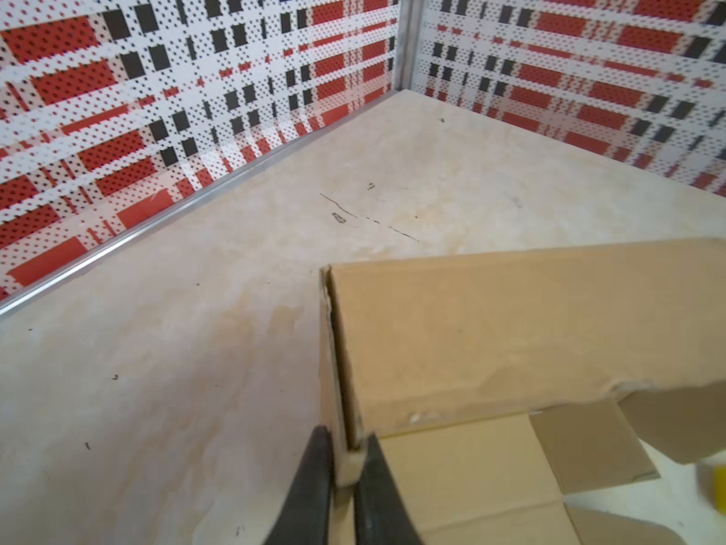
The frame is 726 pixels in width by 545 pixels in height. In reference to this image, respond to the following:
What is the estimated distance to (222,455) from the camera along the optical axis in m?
0.215

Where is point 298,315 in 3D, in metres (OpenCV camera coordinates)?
(-0.062, 0.038, 0.291)

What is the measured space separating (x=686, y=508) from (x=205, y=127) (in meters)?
0.579

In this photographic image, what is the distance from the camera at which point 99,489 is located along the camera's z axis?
0.196 meters

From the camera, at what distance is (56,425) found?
0.217 meters

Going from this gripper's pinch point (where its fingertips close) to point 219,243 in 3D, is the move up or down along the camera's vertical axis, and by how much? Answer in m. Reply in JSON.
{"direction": "up", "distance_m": 0.081}

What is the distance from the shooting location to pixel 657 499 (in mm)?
222

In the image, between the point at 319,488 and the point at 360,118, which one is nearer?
the point at 319,488

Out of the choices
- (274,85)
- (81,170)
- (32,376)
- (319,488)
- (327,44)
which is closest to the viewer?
(319,488)

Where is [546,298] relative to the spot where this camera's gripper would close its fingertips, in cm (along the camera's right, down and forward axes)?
(6.4, -4.2, 0.6)

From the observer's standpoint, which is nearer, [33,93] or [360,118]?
[33,93]

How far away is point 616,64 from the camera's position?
0.494 m

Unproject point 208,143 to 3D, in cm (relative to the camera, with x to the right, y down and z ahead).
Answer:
(-22.5, -17.4, 42.6)

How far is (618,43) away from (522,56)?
13.1 cm

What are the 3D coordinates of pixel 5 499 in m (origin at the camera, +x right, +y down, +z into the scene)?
(-0.238, 0.141, 0.188)

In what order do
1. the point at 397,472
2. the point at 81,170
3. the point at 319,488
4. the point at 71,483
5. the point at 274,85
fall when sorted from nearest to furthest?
the point at 319,488, the point at 397,472, the point at 71,483, the point at 81,170, the point at 274,85

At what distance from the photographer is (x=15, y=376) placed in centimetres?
23.5

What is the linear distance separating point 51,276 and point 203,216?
0.558ft

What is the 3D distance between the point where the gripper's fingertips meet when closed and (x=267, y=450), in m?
0.156

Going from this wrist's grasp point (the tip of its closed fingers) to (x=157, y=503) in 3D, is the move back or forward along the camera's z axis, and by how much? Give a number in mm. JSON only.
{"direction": "forward", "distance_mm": 100}

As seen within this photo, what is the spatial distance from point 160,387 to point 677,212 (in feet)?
2.044

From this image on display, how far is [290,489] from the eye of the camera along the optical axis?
0.067 metres

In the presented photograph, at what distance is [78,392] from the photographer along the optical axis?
0.232 metres

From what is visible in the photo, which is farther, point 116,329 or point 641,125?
point 641,125

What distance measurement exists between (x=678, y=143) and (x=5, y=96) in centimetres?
83.9

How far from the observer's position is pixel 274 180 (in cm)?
42.0

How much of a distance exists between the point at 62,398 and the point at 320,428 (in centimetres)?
26.9
